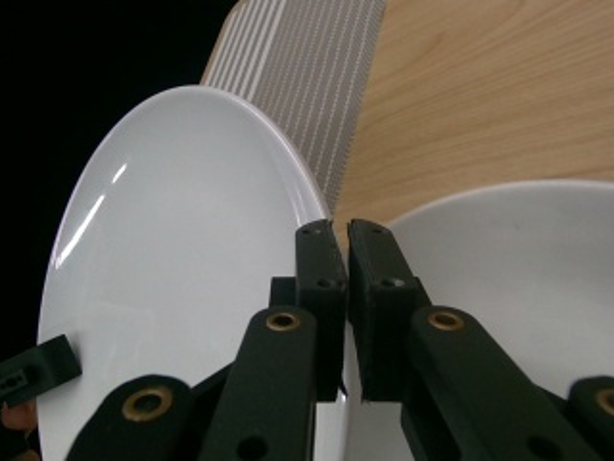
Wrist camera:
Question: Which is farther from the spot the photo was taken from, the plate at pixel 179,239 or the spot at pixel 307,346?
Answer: It's the plate at pixel 179,239.

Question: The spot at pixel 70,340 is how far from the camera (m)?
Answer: About 0.218 m from the camera.

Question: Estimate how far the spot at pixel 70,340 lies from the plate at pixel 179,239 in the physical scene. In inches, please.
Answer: My estimate is 3.8 in.

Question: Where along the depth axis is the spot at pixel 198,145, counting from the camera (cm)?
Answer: I'd say 17.0 cm.

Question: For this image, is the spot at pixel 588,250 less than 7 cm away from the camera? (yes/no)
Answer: No

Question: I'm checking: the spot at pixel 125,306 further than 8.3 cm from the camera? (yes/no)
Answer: Yes

